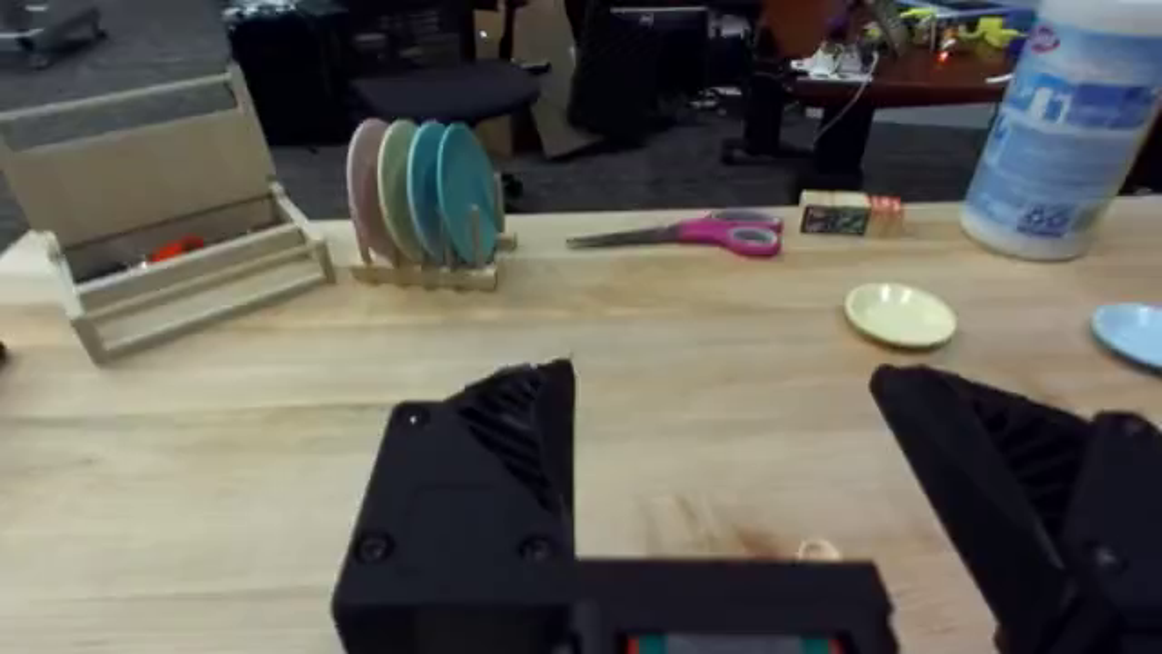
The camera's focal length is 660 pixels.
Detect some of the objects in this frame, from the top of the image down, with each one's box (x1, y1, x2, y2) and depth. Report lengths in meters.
black office chair: [349, 0, 539, 125], 2.487 m
wooden box: [0, 65, 334, 363], 0.570 m
pink plate: [347, 118, 398, 263], 0.510 m
green plate: [378, 120, 425, 263], 0.506 m
blue plate: [407, 122, 450, 263], 0.506 m
blue plate: [438, 124, 499, 265], 0.523 m
pink scissors: [566, 209, 783, 258], 0.612 m
orange object: [149, 236, 205, 263], 0.556 m
small yellow plate: [844, 283, 957, 349], 0.519 m
blue plate: [1091, 303, 1162, 371], 0.501 m

